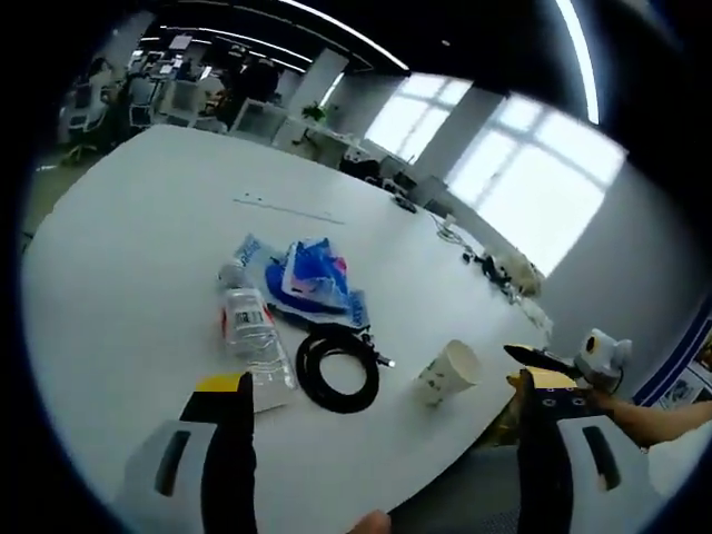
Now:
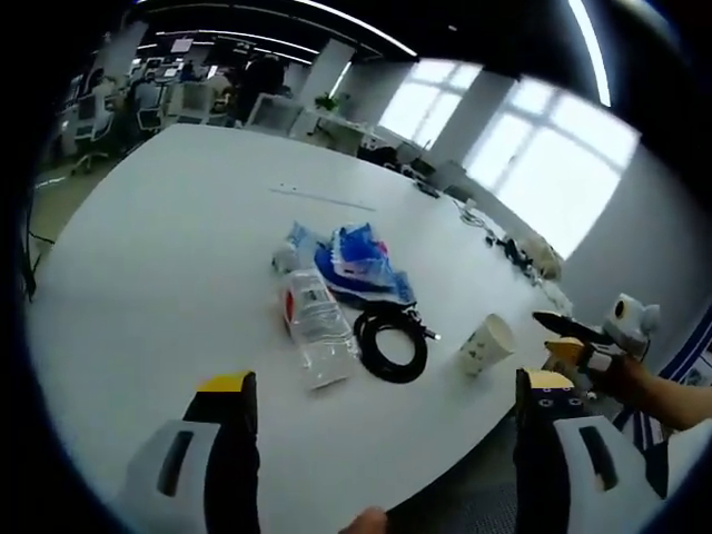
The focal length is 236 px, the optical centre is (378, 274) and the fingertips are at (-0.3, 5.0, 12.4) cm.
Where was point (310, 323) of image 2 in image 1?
[240, 348]
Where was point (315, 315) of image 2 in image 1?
[247, 339]
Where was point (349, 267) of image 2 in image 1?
[298, 286]
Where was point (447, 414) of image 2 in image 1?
[403, 445]
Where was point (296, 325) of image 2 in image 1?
[230, 347]
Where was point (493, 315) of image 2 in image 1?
[456, 341]
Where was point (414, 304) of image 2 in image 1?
[367, 327]
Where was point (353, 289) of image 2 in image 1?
[301, 310]
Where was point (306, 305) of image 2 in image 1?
[238, 327]
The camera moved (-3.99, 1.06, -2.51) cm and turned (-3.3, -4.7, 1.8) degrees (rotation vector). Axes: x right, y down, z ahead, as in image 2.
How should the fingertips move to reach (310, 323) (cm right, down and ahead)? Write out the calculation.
Match in image 1: (240, 348)
Lens distortion: too large to triangulate
Depth ≈ 21.9 cm
Right of the camera ≈ -6.6 cm
Down from the camera ≈ 4.8 cm
From the fingertips = (right, down, depth) - fingertips = (-6.6, 4.8, 21.9) - (-0.3, 5.0, 12.4) = (-6.3, -0.2, 9.5) cm
Between the fingers? no
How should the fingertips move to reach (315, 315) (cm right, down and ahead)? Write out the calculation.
Match in image 1: (247, 339)
Lens distortion: too large to triangulate
Depth ≈ 22.1 cm
Right of the camera ≈ -6.1 cm
Down from the camera ≈ 4.0 cm
From the fingertips = (right, down, depth) - fingertips = (-6.1, 4.0, 22.1) - (-0.3, 5.0, 12.4) = (-5.8, -1.0, 9.7) cm
Between the fingers? no
